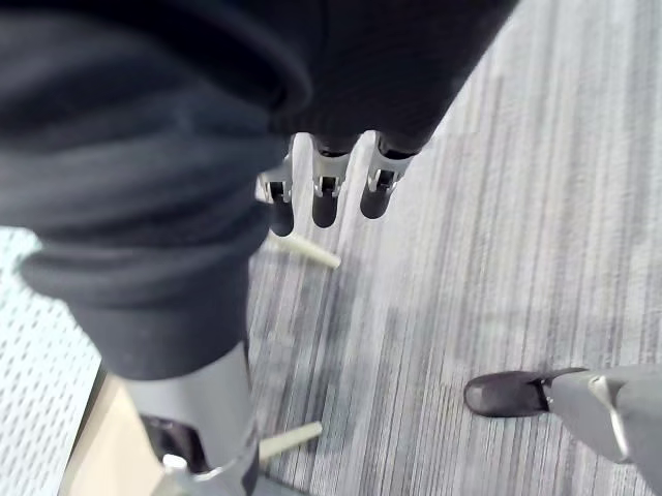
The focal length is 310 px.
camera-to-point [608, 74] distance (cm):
51.4
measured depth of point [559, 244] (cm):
51.0
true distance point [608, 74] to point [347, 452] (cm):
82.6
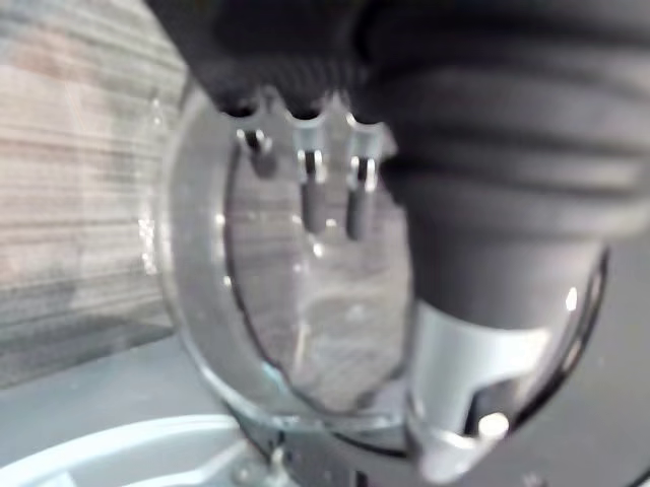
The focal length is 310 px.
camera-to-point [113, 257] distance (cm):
49.6
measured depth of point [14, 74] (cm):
37.5
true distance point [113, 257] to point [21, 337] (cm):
15.3
